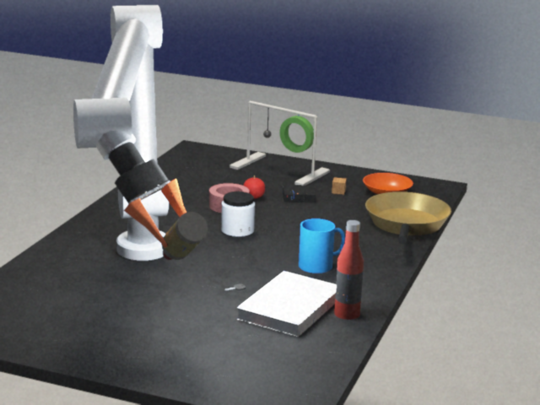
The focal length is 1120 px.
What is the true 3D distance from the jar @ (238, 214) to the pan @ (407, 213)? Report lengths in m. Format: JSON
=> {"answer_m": 0.53}
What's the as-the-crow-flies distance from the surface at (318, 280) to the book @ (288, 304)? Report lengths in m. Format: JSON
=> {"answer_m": 0.15}
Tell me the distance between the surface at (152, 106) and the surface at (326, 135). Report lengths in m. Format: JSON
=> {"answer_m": 4.10}
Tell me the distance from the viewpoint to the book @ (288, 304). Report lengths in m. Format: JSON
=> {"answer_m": 2.58}
